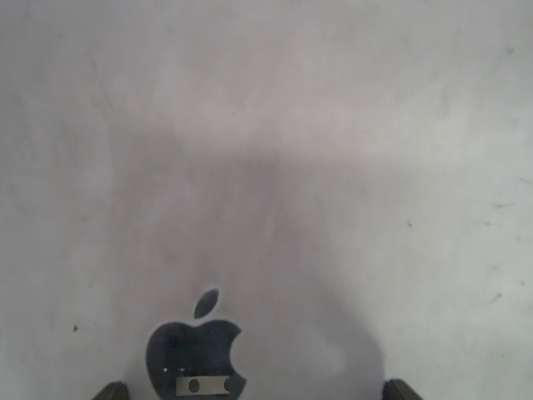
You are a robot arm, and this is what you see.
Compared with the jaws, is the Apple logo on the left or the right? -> left
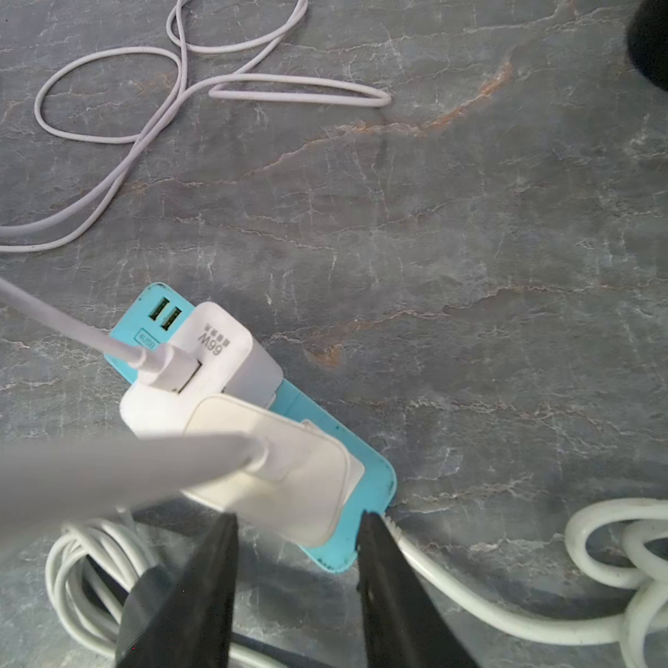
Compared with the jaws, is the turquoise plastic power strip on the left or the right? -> left
